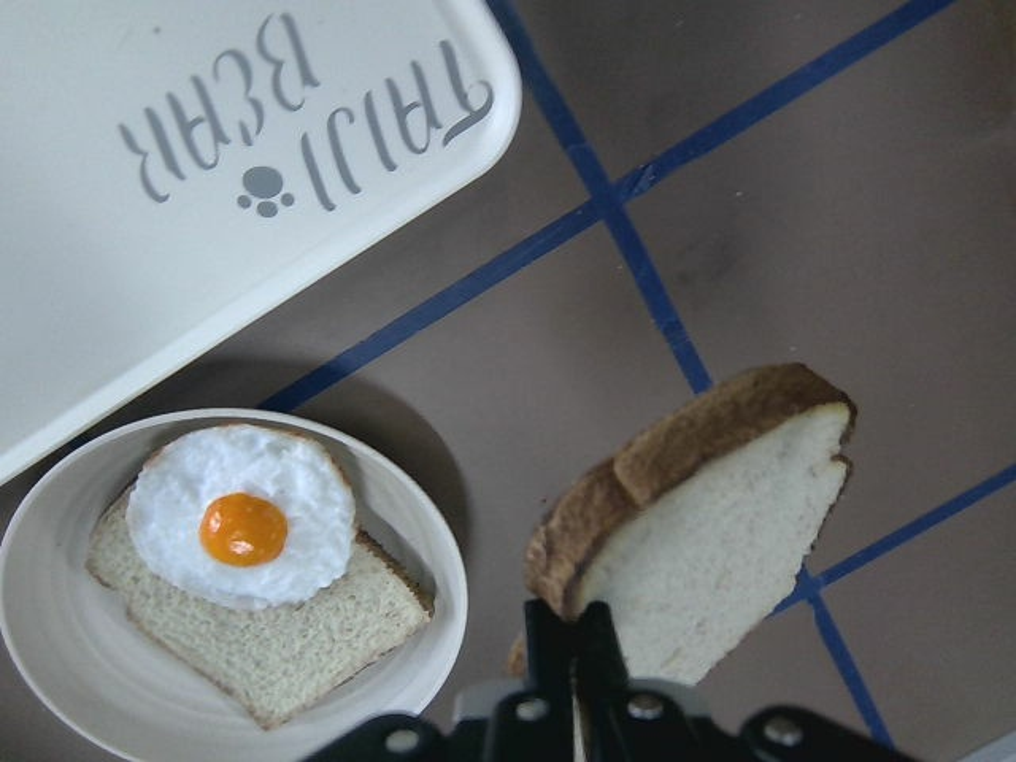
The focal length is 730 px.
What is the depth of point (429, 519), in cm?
32.4
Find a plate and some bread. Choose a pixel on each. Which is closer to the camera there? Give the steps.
Plate: pixel (107, 681), depth ~ 34.4 cm
Bread: pixel (689, 531), depth ~ 15.8 cm
Depths: 15.8 < 34.4
Closer: bread
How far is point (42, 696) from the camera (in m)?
0.323
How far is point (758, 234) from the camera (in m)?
0.321
